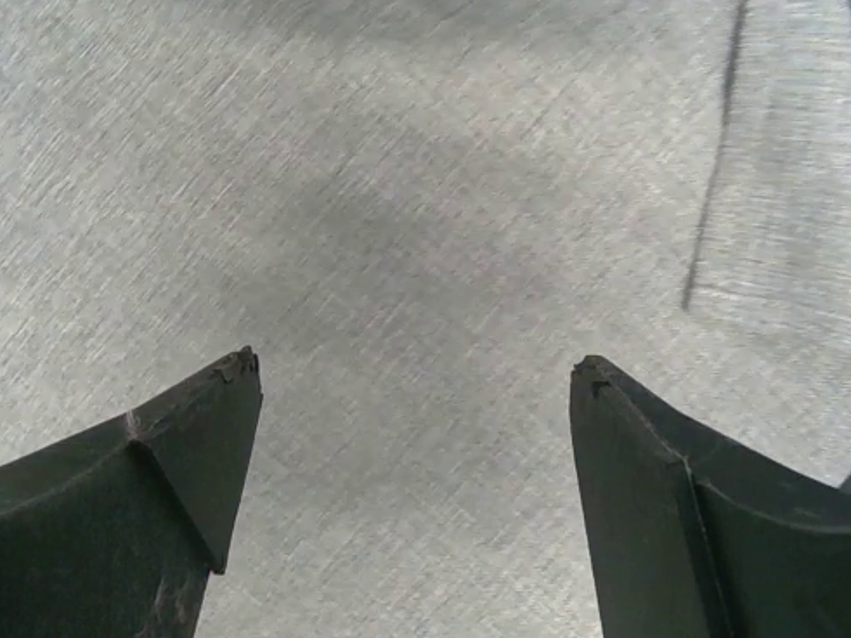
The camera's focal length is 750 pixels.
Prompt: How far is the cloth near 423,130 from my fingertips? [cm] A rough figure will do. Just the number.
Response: 9

